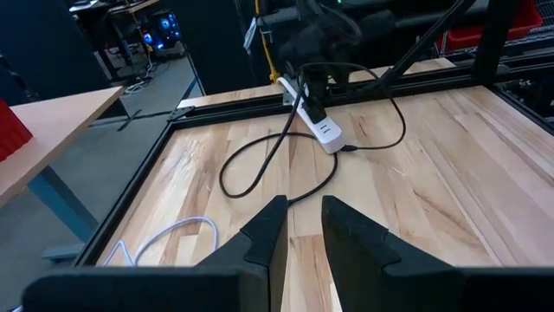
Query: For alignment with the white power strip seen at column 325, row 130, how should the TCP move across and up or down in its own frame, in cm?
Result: The in-plane displacement from the gripper axis to the white power strip seen at column 325, row 130 amounts to 7.4 cm to the right and 7.2 cm down.
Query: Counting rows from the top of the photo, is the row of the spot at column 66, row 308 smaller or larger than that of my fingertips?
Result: The row number is larger for the spot at column 66, row 308.
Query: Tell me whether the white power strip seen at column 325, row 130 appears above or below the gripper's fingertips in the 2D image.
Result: The white power strip seen at column 325, row 130 appears above the gripper's fingertips in the 2D image.
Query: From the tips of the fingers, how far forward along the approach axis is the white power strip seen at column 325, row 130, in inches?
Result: About 16.1 in.
